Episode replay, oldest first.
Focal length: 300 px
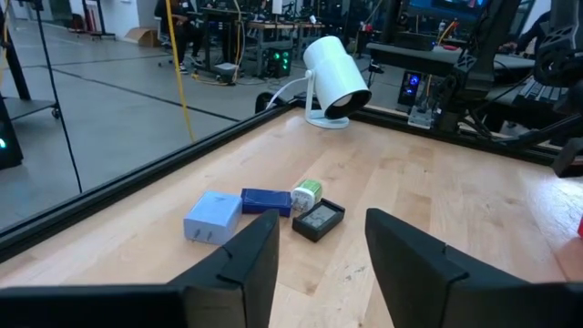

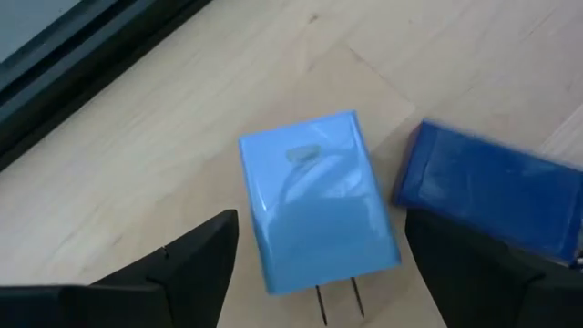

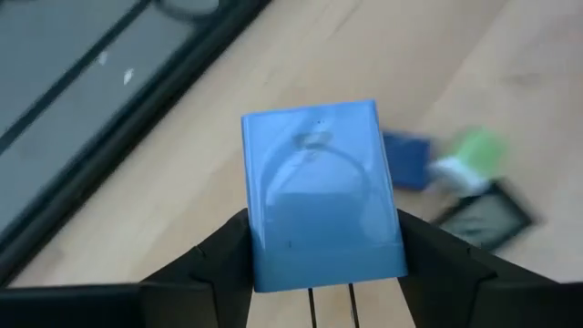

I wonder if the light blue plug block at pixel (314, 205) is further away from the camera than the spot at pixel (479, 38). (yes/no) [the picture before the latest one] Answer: no
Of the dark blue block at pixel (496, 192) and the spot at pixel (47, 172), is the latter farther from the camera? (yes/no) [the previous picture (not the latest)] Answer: yes
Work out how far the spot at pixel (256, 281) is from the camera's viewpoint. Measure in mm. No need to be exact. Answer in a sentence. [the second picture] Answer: The spot at pixel (256, 281) sits 118 millimetres from the camera.
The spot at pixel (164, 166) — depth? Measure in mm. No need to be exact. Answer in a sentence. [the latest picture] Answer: The distance from the camera to the spot at pixel (164, 166) comes out to 218 millimetres.
